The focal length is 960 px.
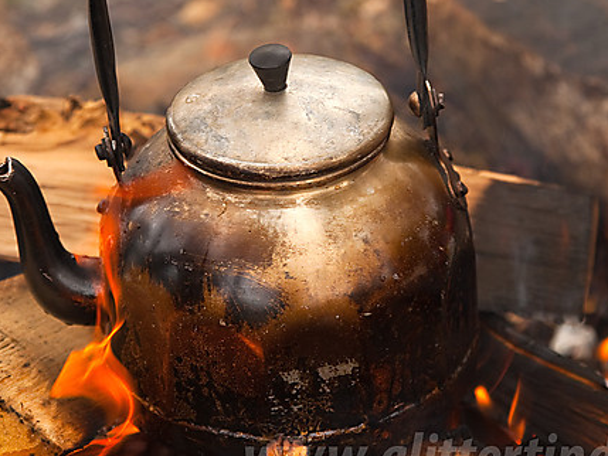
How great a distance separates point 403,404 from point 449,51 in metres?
2.33

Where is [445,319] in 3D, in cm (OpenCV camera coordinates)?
(28, 18, 192)

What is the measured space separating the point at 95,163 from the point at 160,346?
1003mm

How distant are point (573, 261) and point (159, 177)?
4.27 ft

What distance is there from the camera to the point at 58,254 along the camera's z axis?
79.8 inches

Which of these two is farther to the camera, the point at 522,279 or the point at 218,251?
the point at 522,279

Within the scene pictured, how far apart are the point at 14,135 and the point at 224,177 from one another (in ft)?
4.17

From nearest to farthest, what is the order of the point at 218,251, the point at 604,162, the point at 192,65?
the point at 218,251, the point at 604,162, the point at 192,65

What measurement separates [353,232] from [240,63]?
49cm

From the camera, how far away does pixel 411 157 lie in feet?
6.35

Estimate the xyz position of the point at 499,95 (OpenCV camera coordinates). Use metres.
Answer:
(0.77, -0.52, 3.76)

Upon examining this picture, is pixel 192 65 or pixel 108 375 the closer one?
pixel 108 375

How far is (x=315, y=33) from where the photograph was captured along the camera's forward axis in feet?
15.2

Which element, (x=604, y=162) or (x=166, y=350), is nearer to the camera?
(x=166, y=350)

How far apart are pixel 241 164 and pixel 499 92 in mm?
2252

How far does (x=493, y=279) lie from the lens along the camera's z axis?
2.62 meters

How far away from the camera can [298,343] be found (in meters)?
1.77

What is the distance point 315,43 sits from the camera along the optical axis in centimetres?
451

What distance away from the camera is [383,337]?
5.94 feet

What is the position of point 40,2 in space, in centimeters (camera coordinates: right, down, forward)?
(-143, -123, 517)

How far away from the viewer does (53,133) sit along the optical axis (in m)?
2.82

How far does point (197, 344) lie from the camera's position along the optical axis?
1.81 metres

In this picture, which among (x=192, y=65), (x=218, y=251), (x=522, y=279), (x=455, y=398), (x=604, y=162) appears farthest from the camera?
(x=192, y=65)
